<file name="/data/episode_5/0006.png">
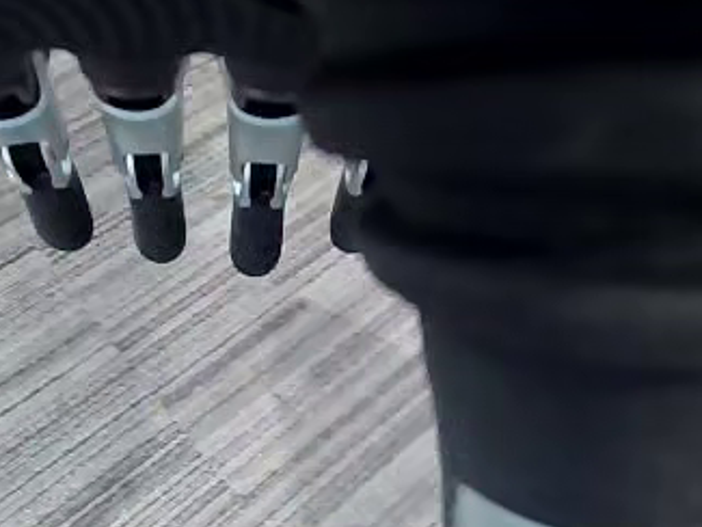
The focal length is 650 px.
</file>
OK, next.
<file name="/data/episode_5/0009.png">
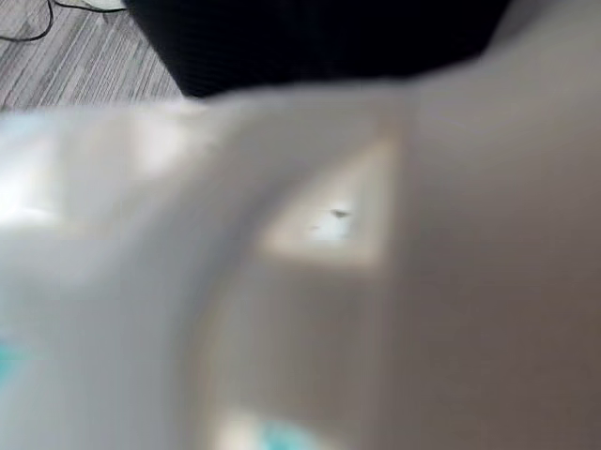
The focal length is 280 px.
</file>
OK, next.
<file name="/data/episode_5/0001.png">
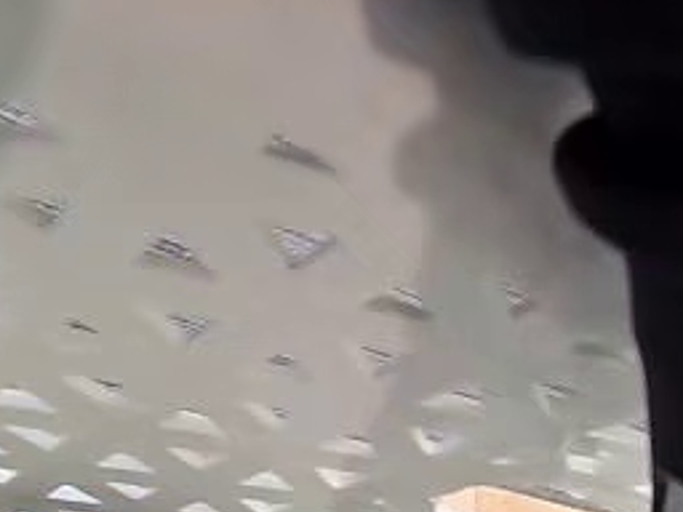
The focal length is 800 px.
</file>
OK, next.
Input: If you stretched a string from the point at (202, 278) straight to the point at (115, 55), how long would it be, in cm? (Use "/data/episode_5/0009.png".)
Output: 106.5 centimeters.
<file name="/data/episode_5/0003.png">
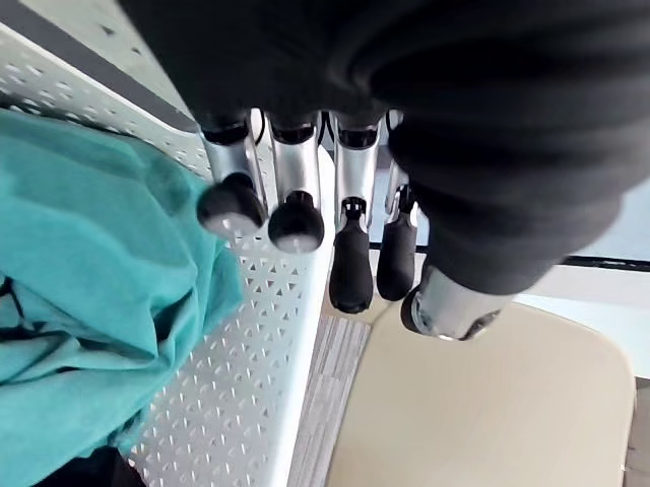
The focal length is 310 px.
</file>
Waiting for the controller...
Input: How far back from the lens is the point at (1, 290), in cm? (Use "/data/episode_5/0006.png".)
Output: 53.6 centimeters.
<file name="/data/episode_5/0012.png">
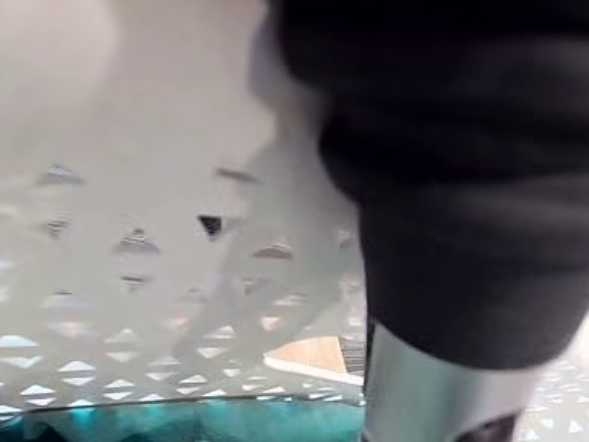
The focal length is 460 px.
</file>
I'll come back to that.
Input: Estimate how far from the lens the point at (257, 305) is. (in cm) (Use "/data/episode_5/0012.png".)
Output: 11.5 centimeters.
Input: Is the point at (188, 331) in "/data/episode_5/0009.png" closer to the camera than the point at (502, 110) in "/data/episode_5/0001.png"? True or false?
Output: False.
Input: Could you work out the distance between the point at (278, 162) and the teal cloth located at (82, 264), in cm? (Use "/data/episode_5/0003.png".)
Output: 9.7 centimeters.
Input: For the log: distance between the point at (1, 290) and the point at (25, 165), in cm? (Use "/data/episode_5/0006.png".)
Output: 46.4 centimeters.
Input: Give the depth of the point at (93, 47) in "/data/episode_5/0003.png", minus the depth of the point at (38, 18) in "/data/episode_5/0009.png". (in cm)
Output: -59.1 centimeters.
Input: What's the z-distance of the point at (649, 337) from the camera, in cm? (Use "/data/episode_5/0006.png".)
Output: 5.4 centimeters.
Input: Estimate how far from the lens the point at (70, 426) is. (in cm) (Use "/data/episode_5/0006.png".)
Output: 50.7 centimeters.
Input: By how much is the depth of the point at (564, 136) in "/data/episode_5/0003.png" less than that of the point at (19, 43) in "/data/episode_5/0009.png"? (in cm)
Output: 60.2 centimeters.
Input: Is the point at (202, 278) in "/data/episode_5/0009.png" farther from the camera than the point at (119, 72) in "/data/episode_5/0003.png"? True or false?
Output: True.
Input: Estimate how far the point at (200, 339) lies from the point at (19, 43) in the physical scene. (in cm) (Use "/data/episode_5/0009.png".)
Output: 94.3 centimeters.
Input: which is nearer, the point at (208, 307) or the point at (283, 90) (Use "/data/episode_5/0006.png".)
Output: The point at (283, 90).
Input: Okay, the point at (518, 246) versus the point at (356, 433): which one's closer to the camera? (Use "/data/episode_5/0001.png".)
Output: The point at (518, 246).
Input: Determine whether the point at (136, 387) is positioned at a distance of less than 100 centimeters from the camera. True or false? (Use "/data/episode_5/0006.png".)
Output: True.
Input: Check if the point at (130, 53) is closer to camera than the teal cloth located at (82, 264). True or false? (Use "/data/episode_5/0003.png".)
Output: True.
